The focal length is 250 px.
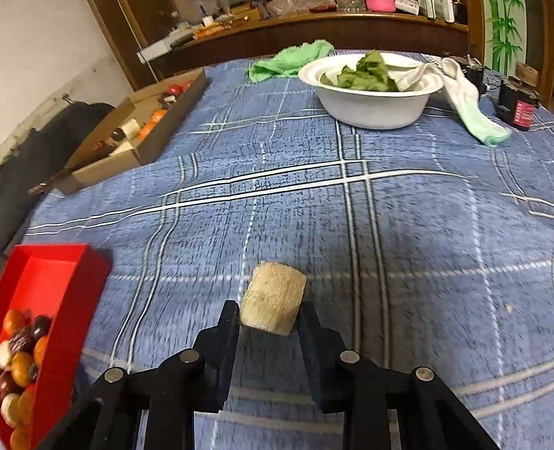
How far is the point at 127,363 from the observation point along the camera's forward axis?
129mm

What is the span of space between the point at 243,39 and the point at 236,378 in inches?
33.19

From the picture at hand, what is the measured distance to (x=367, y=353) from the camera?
111 millimetres

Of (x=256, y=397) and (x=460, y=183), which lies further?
(x=460, y=183)

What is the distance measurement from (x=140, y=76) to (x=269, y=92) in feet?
3.903

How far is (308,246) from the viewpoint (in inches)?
6.24

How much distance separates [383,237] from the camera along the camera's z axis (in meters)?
0.152

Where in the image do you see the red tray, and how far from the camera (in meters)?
[51,253], 0.200 meters

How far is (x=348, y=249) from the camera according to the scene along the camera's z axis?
15.2 centimetres

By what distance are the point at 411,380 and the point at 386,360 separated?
0.049 meters

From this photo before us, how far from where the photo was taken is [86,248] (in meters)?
0.164

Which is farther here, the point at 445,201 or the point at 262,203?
the point at 262,203

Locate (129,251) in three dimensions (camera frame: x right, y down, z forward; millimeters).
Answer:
(-129, 22, 195)

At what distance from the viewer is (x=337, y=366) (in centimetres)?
7.1

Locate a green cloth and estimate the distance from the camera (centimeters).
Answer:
(290,59), 37.2 centimeters

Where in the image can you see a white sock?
(468,98)

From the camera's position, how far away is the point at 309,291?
14.1cm

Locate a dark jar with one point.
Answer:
(519, 108)

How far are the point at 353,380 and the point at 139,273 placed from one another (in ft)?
0.575

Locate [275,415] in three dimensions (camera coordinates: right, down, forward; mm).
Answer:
(1, 94, 100)

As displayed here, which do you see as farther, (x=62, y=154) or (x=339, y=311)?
(x=62, y=154)
